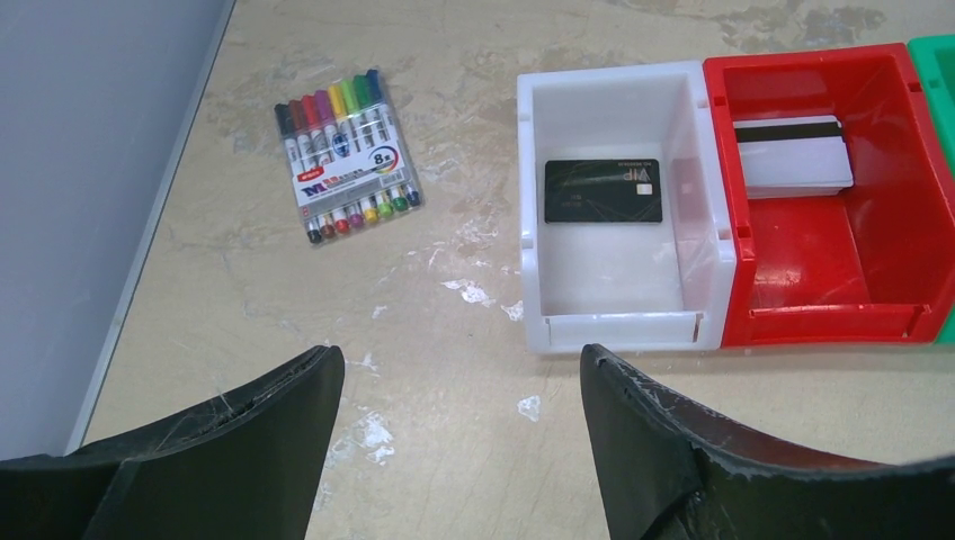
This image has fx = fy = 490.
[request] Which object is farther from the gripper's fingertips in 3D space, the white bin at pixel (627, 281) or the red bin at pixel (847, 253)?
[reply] the red bin
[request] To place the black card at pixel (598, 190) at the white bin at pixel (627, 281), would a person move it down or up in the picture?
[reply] down
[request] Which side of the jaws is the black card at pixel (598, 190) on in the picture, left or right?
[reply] right
